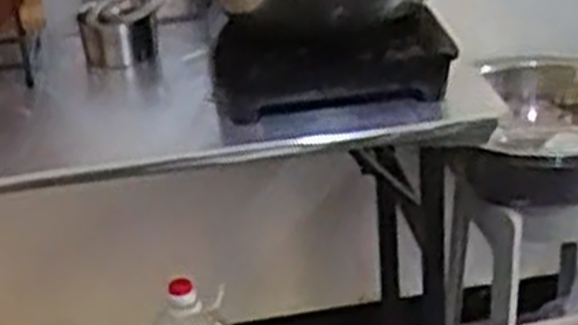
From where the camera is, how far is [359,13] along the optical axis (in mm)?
1489

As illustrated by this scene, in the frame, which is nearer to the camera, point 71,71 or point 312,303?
point 71,71

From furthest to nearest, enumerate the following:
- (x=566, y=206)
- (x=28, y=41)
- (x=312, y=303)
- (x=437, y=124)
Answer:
(x=312, y=303) → (x=566, y=206) → (x=28, y=41) → (x=437, y=124)

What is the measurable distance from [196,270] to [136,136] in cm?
54.2

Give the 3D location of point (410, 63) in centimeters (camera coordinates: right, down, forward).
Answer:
(16.2, -13.2, 148.6)

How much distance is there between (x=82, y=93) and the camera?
172.8 centimetres

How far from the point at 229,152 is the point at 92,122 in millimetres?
366

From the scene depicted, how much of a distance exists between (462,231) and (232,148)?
582 mm

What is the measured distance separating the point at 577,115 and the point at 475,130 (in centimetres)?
64.5

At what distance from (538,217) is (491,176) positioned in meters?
0.11

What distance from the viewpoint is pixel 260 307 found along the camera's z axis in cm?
220.3

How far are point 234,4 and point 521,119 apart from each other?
695 millimetres

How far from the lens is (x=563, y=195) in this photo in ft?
6.26

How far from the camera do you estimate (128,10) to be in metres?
1.71

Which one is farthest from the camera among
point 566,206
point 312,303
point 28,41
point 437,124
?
point 312,303

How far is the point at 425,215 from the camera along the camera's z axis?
1673mm

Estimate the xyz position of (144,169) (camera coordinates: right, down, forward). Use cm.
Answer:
(-18.5, 0.9, 139.4)

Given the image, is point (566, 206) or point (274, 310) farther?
point (274, 310)

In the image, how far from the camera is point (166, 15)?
1823 millimetres

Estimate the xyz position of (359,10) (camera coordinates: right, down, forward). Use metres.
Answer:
(0.095, -0.206, 1.501)

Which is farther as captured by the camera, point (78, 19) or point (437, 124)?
point (78, 19)

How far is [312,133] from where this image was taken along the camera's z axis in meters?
1.43

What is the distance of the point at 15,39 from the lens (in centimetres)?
164.5
